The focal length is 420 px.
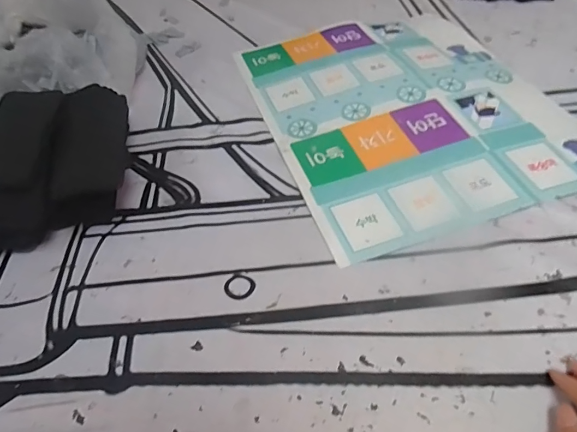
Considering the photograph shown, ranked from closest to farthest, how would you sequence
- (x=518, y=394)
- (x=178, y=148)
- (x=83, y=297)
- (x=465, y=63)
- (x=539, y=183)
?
(x=518, y=394) → (x=83, y=297) → (x=539, y=183) → (x=178, y=148) → (x=465, y=63)

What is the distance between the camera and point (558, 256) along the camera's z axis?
0.417m

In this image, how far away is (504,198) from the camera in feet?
1.537

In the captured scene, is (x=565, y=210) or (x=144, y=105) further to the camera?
(x=144, y=105)

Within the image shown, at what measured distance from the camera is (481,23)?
0.758 metres

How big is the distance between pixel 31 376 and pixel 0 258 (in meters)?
0.168

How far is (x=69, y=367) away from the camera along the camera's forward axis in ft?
1.244

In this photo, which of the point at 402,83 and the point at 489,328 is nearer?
the point at 489,328

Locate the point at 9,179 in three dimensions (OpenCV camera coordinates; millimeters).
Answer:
(-286, -37, 431)

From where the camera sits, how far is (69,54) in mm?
592

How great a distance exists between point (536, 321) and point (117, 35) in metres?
0.646

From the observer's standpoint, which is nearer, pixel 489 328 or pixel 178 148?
pixel 489 328

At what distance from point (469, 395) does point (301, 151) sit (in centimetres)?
33.6

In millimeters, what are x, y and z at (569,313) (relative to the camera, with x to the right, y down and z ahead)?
(256, 89, 383)

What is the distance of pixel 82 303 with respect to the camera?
0.427 meters

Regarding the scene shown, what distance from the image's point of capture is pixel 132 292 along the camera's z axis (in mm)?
430

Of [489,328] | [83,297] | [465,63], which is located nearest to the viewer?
[489,328]

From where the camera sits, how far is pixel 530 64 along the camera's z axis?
0.654 m

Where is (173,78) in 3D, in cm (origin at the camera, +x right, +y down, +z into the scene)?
(-19.0, -22.7, 69.5)

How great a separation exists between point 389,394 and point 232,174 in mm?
313

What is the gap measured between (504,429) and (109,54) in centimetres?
66.6

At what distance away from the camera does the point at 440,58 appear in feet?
2.145

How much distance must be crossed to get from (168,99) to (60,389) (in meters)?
0.450
